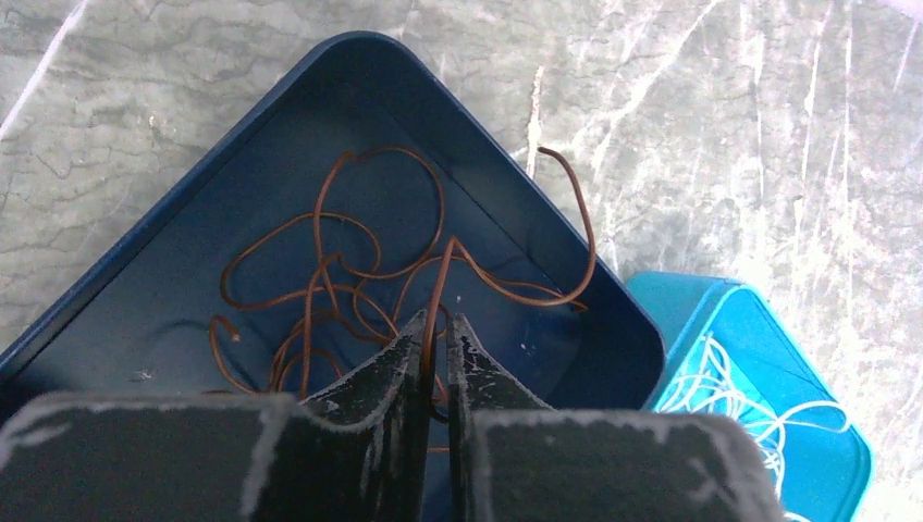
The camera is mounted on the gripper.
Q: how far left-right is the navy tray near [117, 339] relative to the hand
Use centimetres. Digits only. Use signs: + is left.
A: 11.6
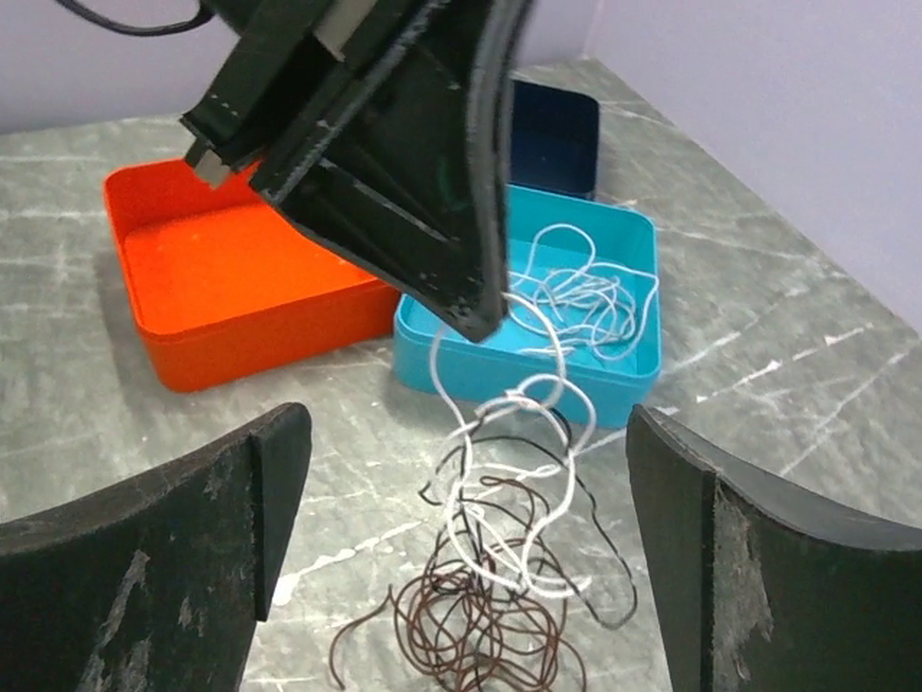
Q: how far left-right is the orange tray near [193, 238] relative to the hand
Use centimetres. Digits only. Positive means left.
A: 24.1
